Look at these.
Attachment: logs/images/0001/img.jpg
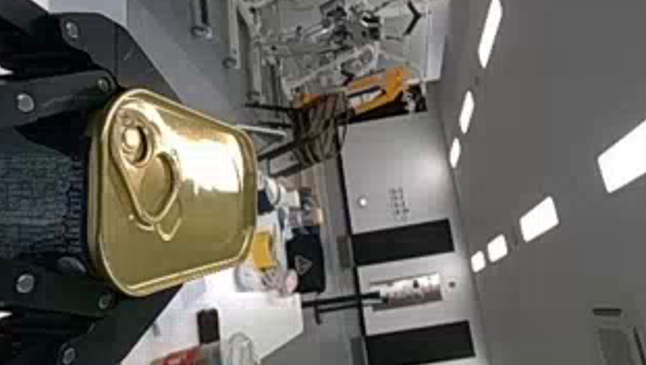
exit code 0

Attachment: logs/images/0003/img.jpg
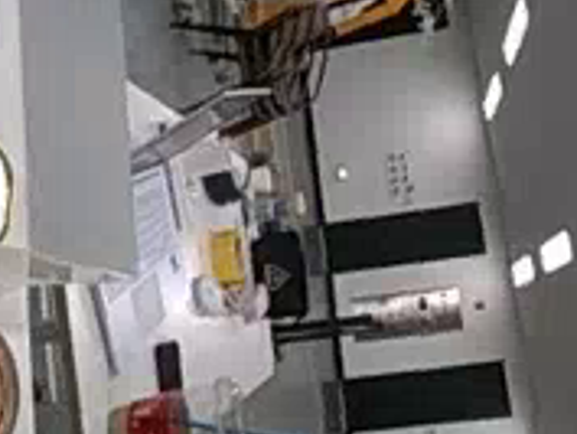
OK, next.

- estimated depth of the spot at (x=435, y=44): 8.57 meters.
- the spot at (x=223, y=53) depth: 4.64 meters.
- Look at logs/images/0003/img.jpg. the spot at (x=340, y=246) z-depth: 8.96 meters.
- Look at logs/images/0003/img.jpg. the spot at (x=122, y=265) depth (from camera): 0.52 meters.
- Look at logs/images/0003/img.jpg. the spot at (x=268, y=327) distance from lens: 1.97 meters.
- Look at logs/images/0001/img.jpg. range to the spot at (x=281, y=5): 4.71 meters.
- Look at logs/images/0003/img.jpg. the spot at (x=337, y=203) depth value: 8.83 meters.
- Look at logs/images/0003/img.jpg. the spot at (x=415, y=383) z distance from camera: 8.90 meters.
